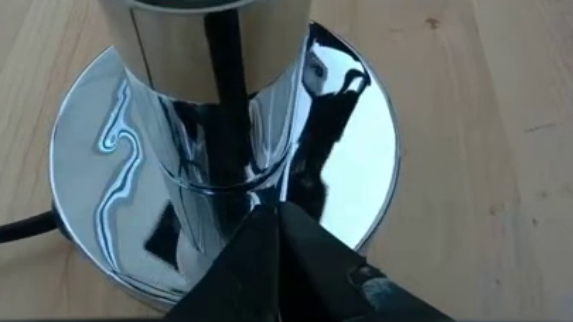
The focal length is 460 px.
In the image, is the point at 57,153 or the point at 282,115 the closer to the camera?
the point at 282,115

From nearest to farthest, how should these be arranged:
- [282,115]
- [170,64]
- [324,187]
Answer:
1. [170,64]
2. [282,115]
3. [324,187]

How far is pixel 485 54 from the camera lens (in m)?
0.168

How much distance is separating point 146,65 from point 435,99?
0.362ft

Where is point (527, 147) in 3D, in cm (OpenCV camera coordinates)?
(7.4, -0.4, 15.1)

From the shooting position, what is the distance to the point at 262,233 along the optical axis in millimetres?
88

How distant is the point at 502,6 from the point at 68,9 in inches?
6.57

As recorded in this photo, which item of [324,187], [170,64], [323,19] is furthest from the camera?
[323,19]

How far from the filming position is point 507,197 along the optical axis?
142 mm

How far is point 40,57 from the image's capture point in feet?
0.517

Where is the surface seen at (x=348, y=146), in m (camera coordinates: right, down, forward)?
(0.017, -0.004, 0.129)

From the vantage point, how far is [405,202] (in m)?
0.139

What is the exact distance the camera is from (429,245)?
0.439ft

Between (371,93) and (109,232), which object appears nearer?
(109,232)

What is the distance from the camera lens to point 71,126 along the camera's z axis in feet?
0.421

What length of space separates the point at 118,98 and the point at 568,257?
0.134m

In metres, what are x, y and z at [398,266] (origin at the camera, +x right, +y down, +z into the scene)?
(0.030, 0.029, 0.130)

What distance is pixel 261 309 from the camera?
0.061 m

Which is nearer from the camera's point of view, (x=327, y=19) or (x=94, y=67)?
(x=94, y=67)

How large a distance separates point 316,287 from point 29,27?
15.7 centimetres

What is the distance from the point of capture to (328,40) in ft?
0.479

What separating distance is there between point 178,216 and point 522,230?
96 mm

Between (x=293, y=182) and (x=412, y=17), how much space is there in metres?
0.092
